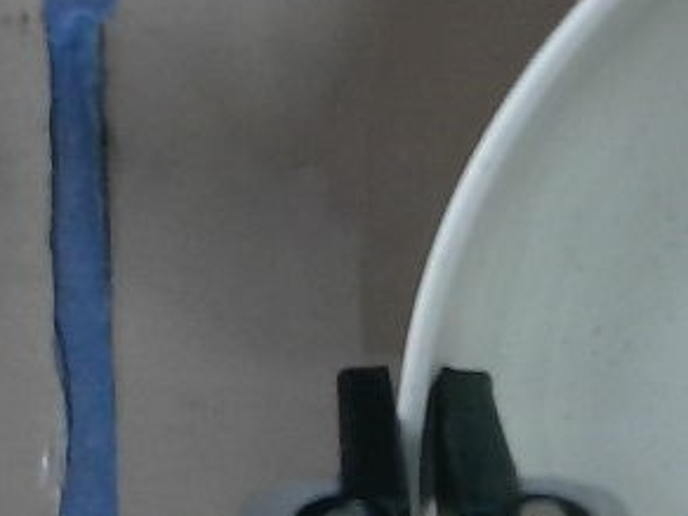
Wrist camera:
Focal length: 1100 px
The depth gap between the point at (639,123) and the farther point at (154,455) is 3.0 cm.
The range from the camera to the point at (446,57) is 14.8 cm.
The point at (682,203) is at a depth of 15.9 cm.
